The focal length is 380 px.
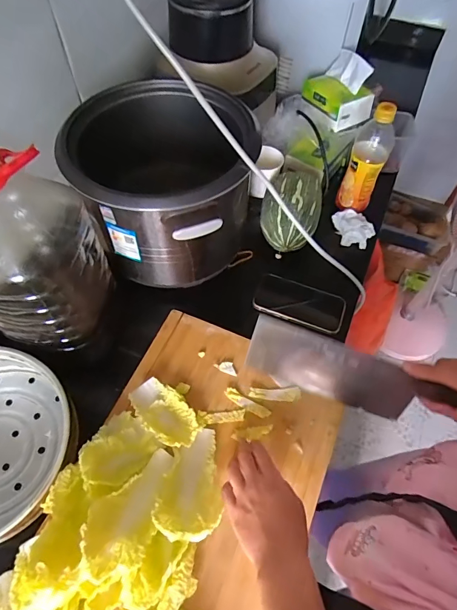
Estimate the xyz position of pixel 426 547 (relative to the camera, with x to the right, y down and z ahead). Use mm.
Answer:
(161, 197, 312)

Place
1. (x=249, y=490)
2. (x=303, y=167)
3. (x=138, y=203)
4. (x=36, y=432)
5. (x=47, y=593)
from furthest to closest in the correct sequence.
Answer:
(x=303, y=167) > (x=36, y=432) > (x=138, y=203) > (x=249, y=490) > (x=47, y=593)

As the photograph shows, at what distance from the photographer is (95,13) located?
639mm

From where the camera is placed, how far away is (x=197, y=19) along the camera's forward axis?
60.5 centimetres

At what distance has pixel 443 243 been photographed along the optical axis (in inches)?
53.19

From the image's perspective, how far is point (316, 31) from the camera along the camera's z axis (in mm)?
755

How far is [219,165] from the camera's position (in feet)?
2.298

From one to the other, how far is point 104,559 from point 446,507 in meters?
0.325

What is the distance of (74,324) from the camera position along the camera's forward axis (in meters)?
0.491

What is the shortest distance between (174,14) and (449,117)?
3.480 feet

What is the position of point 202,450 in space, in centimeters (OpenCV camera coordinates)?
(-3.4, 19.0, 50.0)

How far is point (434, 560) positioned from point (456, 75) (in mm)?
1309

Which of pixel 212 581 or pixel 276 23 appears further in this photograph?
pixel 276 23

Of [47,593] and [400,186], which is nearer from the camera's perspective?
[47,593]

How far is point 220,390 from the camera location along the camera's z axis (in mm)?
556

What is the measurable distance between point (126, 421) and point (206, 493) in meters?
0.140

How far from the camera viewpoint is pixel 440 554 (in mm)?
301

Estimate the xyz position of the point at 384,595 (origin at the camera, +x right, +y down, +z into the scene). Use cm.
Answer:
(12.5, 23.3, 30.8)

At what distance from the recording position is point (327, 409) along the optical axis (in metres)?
0.533

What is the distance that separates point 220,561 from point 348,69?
81.8 cm

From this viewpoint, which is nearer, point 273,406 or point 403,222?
point 273,406

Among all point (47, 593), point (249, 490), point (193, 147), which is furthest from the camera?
point (193, 147)

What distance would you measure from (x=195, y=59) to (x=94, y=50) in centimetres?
19.4
